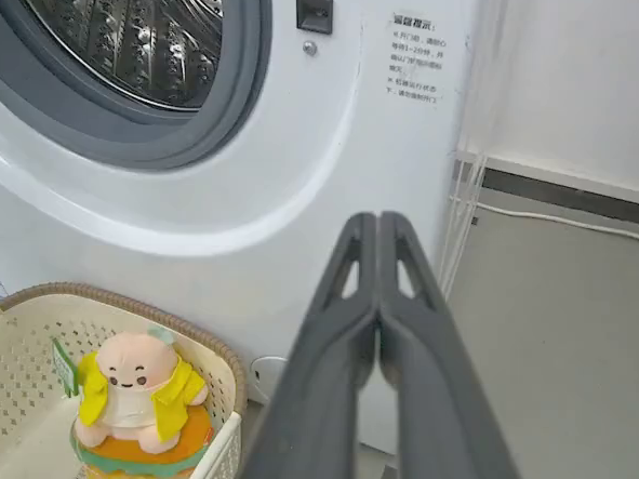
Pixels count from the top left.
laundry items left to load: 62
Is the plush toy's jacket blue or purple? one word Yellow
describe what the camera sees A gripper points toward the front of a white washing machine, with a plush toy sitting in a cream basket at the lower left.
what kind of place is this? Laundry area with a grey floor
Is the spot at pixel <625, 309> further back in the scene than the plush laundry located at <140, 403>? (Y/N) Y
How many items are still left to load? 62 items
